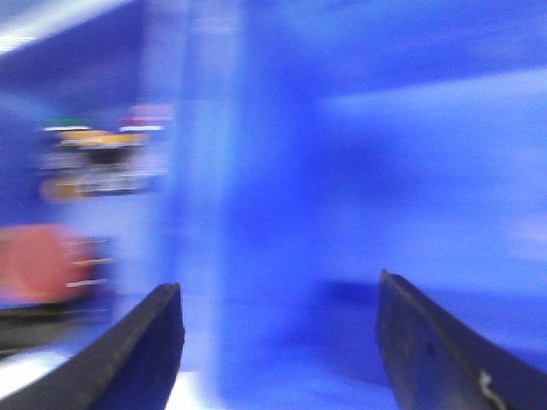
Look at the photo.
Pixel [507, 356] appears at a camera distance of 3.0 inches.
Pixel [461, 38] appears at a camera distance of 13.3 inches.
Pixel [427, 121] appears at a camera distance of 14.5 inches.
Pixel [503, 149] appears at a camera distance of 13.0 inches.
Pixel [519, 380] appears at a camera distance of 2.6 inches.
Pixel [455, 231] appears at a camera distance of 12.9 inches.
